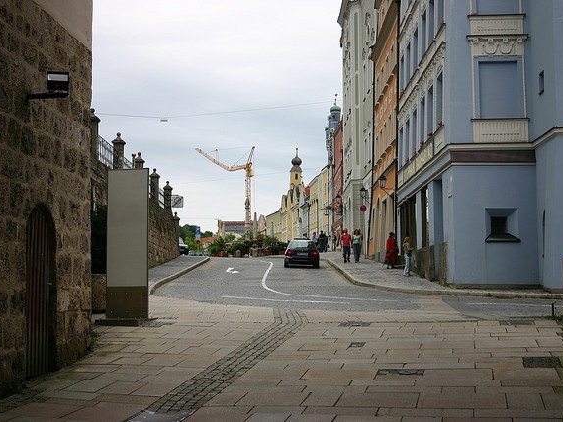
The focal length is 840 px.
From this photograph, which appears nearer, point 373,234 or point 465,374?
point 465,374

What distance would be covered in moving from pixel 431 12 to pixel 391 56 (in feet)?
36.9

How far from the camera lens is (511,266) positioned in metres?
24.3

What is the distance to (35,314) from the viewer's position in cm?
948

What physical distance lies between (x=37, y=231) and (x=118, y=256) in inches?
184

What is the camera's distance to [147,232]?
1432 cm

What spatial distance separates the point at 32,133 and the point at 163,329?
5391 mm

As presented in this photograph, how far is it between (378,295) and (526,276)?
4.62 m

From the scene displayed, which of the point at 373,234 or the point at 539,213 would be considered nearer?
the point at 539,213

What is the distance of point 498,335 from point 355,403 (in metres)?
4.97

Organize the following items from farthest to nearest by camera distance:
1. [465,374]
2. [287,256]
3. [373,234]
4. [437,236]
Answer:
[373,234]
[287,256]
[437,236]
[465,374]

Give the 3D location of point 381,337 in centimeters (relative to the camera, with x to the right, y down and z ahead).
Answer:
(149, 189, 1248)

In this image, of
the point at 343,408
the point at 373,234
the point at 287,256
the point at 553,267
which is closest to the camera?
the point at 343,408

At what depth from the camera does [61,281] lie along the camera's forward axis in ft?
33.5

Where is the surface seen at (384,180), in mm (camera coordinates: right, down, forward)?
(4576, -1364, 37224)

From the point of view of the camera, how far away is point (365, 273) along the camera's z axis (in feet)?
106

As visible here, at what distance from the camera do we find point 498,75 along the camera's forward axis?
81.9 ft

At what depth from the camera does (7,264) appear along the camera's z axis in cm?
844

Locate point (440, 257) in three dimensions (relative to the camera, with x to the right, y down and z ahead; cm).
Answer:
(499, 146, 2624)

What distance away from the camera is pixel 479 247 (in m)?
24.6

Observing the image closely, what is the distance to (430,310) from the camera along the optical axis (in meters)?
17.8

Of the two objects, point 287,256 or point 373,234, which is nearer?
point 287,256

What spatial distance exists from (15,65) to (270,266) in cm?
3219
